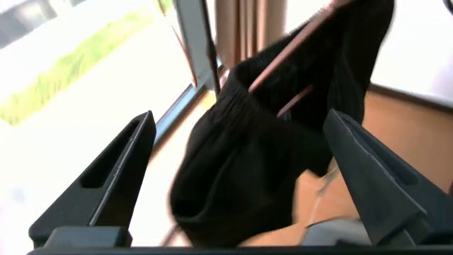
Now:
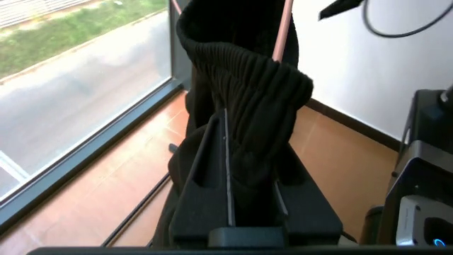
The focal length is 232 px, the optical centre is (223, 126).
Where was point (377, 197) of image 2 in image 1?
[440, 176]
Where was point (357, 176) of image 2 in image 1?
[410, 155]
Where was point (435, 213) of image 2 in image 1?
out of view
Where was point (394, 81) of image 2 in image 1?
out of view
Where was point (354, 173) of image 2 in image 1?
[407, 151]
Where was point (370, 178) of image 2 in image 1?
[428, 155]
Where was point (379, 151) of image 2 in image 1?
[436, 122]
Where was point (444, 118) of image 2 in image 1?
out of view
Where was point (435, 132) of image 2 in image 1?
out of view
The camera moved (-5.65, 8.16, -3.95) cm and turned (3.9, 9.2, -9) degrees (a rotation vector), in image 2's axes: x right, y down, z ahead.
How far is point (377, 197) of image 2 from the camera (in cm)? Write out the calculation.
In image 1: (440, 176)
Lens distortion: too large to triangulate
Depth ≈ 140.5 cm
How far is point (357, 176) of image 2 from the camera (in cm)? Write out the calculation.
In image 1: (410, 155)
Lens distortion: too large to triangulate
Depth ≈ 148.0 cm
